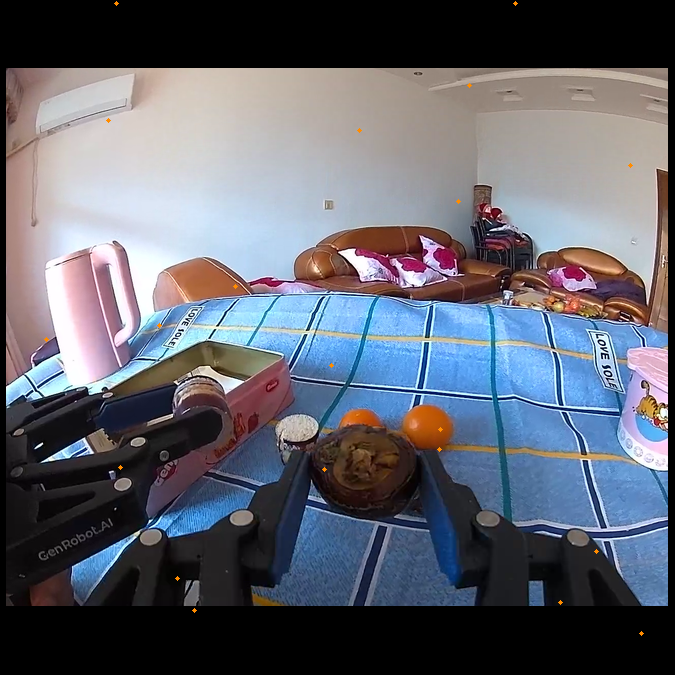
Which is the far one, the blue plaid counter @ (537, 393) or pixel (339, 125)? pixel (339, 125)
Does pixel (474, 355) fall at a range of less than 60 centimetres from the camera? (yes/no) yes
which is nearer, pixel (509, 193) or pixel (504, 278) pixel (504, 278)
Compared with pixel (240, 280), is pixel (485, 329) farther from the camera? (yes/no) no
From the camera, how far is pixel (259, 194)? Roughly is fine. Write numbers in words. two hundred thirty-five centimetres
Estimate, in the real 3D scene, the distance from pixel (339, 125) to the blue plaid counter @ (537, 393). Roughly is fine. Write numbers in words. three hundred nine centimetres
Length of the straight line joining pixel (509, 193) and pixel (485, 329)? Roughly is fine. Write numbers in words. four hundred twenty-six centimetres
